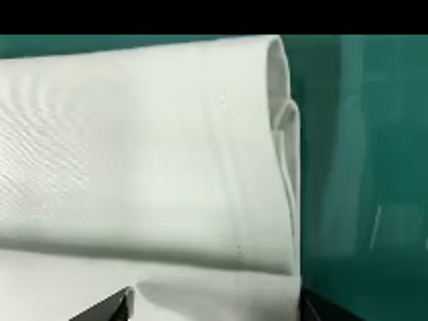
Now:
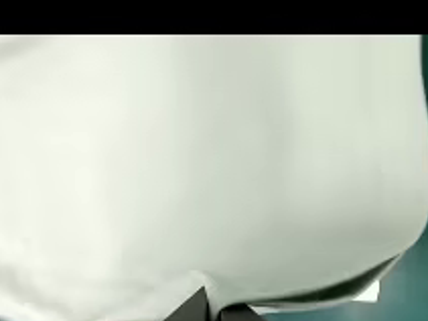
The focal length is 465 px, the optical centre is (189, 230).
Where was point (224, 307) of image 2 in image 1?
on the gripper
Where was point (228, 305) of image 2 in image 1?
on the gripper
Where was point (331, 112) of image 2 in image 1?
out of view
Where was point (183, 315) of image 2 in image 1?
on the gripper
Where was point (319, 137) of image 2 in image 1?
out of view
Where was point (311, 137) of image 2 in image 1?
out of view
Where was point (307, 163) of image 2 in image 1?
out of view
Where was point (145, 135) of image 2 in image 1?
out of view
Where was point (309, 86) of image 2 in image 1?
out of view
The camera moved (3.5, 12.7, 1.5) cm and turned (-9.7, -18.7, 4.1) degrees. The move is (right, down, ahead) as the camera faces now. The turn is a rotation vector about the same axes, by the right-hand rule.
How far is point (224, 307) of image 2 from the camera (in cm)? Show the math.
Match in image 1: it moves with the camera, so can't triangulate
Estimated depth ~ 14.5 cm
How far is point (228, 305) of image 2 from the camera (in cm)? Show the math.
Match in image 1: it moves with the camera, so can't triangulate
Estimated depth ~ 14.6 cm
